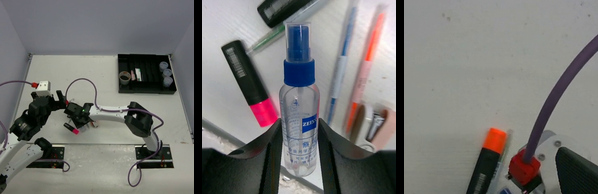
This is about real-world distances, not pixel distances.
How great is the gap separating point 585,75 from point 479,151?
8.75 inches

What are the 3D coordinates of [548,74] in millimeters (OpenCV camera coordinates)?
(77, -36, 453)

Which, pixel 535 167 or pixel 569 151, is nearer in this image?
pixel 569 151

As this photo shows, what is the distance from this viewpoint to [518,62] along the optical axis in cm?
45.0

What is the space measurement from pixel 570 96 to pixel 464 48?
7.34 inches

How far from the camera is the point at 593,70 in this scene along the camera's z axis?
474 mm

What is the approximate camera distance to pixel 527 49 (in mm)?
464

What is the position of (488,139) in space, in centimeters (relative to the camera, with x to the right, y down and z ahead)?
(-1.8, 5.9, 37.5)

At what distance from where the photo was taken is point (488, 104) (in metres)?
0.41

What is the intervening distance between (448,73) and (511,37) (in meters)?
0.13

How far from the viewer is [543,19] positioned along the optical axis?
49.6cm

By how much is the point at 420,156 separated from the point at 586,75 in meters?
0.30

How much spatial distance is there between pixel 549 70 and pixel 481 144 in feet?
0.56

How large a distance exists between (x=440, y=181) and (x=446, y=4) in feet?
0.96

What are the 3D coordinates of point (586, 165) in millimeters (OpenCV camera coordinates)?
(36, 29, 115)

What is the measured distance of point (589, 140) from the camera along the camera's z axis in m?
0.42

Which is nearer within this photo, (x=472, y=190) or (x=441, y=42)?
(x=472, y=190)

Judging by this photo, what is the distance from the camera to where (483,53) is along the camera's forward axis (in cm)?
44.3

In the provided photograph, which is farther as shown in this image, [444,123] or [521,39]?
[521,39]

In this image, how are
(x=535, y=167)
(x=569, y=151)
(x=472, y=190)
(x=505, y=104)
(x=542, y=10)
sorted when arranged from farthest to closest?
1. (x=542, y=10)
2. (x=505, y=104)
3. (x=472, y=190)
4. (x=535, y=167)
5. (x=569, y=151)

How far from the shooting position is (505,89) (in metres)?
0.43

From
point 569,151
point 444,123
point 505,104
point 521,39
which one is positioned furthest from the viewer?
point 521,39

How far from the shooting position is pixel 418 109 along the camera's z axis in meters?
0.38
